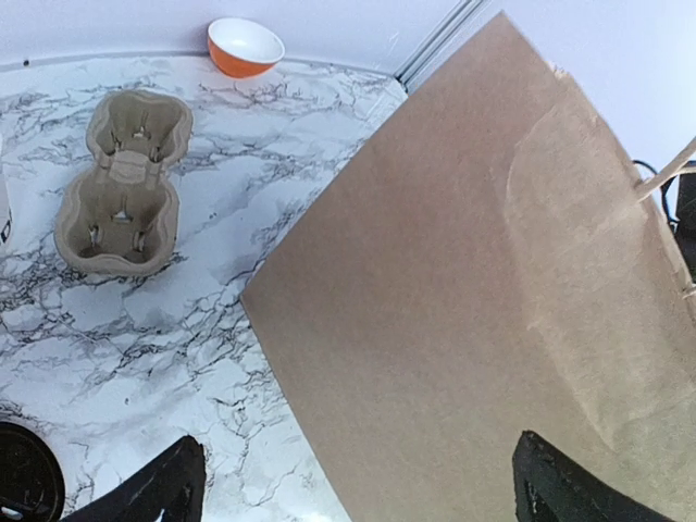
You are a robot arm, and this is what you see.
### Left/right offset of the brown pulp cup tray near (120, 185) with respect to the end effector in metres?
0.208 left

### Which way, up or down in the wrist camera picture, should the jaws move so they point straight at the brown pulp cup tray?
up

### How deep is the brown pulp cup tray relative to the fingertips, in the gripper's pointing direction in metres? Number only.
0.216

